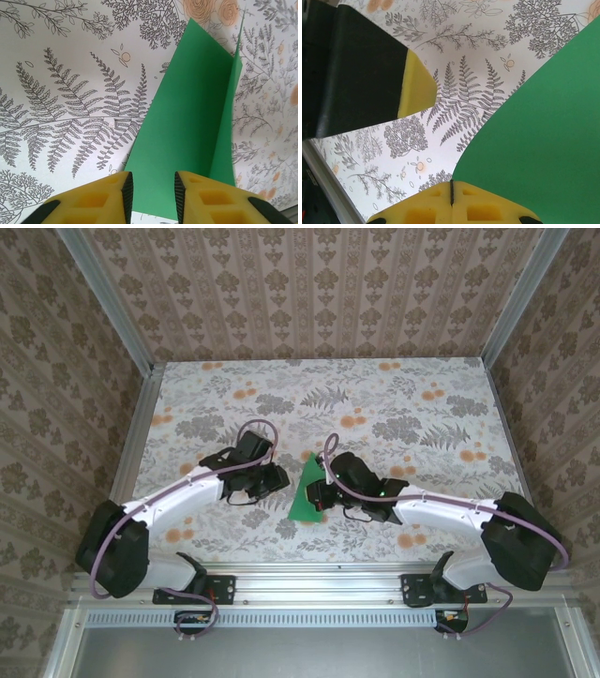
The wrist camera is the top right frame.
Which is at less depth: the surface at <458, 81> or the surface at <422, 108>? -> the surface at <422, 108>
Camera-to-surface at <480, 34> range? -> 23.7 cm
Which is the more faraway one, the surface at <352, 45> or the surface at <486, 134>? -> the surface at <486, 134>
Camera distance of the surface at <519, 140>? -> 14.9 cm
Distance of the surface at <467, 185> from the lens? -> 8.4 cm
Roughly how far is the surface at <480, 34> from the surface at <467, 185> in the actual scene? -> 19.3 cm
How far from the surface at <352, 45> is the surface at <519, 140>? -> 11.7 cm
